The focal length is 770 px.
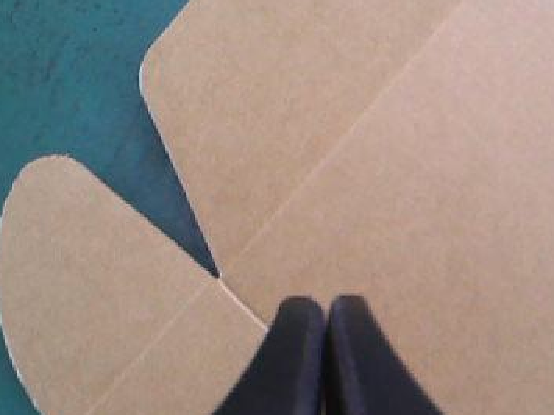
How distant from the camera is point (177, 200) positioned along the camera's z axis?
35.7 centimetres

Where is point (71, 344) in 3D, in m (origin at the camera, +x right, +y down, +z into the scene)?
(-0.088, 0.058, 0.342)

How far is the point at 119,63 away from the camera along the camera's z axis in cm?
36.9

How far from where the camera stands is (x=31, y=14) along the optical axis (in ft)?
1.234

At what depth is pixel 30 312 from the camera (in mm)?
348

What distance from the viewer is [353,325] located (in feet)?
0.356

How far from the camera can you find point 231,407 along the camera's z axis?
0.088 m

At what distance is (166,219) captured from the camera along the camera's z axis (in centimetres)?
35.6

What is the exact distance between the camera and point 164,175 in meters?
0.359

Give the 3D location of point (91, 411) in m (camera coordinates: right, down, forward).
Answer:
(-0.078, 0.085, 0.339)

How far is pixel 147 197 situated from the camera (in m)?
0.358
